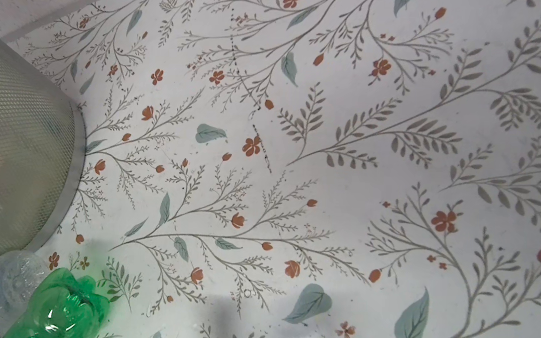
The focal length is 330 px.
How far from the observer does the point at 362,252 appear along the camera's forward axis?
0.778 feet

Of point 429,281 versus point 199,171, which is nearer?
point 429,281

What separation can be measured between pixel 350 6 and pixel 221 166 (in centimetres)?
16.2

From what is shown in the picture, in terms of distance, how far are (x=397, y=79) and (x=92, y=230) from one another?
0.972 ft

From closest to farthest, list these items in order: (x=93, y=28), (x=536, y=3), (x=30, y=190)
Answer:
(x=536, y=3), (x=30, y=190), (x=93, y=28)

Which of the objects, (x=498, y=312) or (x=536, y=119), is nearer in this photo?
(x=498, y=312)

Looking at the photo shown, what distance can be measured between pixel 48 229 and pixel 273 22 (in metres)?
0.302

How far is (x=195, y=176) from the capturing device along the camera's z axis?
11.65 inches

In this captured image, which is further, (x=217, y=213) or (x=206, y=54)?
(x=206, y=54)

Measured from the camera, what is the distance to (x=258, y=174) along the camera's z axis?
11.00 inches

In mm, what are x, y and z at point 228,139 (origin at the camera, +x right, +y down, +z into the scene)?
(-39, -24, 299)

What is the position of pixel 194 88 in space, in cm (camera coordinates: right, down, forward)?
(-7.7, -7.4, 33.1)

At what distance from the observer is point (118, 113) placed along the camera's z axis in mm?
353

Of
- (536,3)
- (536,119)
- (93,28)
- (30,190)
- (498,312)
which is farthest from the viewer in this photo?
(93,28)

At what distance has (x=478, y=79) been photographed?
25.8 cm

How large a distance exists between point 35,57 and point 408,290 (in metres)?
0.532

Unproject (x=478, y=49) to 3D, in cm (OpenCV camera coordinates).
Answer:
(13.4, -7.2, 26.6)

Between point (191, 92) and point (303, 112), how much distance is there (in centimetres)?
11.5

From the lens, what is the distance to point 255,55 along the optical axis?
12.70 inches

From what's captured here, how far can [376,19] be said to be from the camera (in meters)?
0.298

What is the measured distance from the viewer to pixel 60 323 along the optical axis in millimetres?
238

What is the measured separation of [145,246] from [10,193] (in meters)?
0.138

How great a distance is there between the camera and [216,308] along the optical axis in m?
0.249
